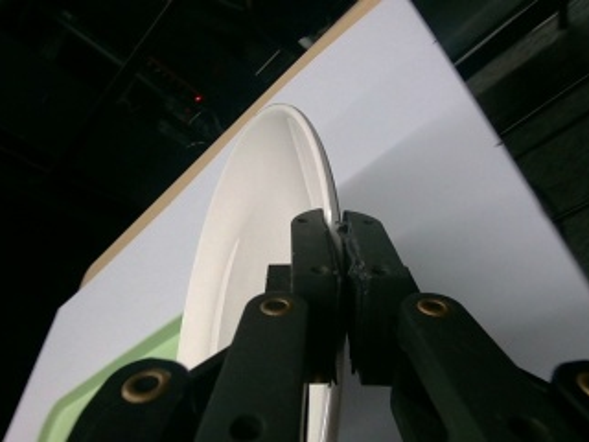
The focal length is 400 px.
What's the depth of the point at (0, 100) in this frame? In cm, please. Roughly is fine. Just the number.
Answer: 152
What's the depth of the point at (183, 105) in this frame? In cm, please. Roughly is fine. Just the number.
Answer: 196
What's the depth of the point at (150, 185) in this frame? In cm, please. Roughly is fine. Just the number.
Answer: 192
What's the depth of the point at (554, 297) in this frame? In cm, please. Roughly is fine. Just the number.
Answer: 16
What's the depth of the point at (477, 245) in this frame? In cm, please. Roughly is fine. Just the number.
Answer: 19
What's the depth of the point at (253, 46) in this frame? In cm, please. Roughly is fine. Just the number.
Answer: 196
